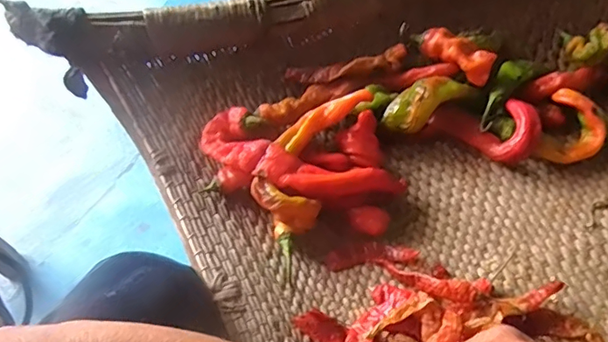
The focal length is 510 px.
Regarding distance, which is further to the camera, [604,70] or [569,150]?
[604,70]

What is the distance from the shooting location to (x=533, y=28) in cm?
53.0

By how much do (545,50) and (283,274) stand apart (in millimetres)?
368

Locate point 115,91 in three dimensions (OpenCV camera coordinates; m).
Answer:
(-0.164, -0.069, 0.451)

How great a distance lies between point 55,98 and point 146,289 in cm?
113.8

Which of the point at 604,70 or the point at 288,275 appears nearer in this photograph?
the point at 288,275

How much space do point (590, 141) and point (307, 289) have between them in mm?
291

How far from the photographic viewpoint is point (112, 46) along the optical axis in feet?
1.458

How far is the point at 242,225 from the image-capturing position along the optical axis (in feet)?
1.397

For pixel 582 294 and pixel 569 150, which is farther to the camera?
pixel 569 150

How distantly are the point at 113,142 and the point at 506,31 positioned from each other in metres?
0.886

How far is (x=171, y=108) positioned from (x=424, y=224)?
0.249 meters

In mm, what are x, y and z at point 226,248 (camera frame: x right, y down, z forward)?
(-62, 62, 404)

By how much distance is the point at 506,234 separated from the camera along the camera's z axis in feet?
1.385

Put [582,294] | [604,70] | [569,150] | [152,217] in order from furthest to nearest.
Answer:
[152,217] > [604,70] > [569,150] > [582,294]

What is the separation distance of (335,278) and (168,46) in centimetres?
25.2

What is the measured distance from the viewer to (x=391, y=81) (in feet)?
1.577

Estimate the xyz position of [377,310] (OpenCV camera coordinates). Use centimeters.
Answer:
(5.6, 10.5, 37.6)

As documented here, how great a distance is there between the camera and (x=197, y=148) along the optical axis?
0.451m

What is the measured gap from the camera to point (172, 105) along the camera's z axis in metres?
0.464

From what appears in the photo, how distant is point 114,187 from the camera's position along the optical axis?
944 millimetres

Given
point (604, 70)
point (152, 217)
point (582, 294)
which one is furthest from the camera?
point (152, 217)

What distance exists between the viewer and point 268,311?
377mm
